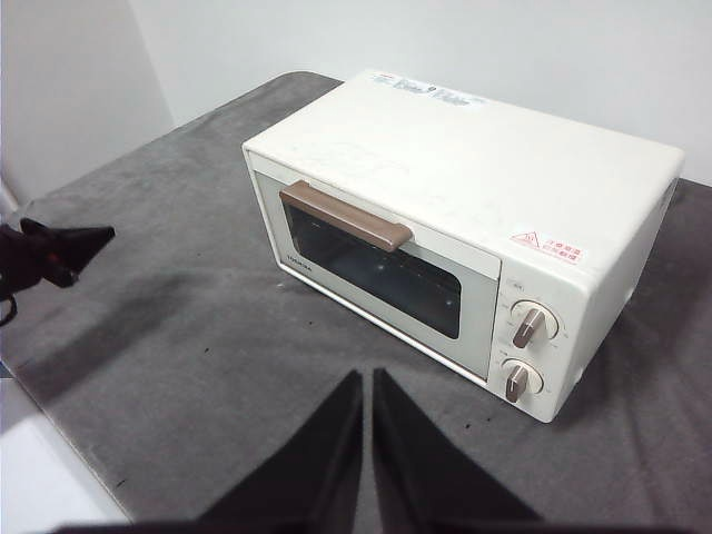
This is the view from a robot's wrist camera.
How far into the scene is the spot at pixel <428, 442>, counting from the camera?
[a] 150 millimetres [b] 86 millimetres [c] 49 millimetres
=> [b]
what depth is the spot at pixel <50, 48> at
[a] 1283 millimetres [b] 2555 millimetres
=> [a]
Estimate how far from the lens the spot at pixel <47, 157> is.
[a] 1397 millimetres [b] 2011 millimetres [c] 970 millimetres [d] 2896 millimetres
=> [a]
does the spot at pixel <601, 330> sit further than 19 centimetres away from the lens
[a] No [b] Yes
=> [b]
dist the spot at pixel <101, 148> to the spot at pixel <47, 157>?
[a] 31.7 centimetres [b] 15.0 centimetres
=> [b]
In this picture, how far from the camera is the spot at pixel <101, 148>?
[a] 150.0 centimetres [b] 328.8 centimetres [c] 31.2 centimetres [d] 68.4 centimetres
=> [a]
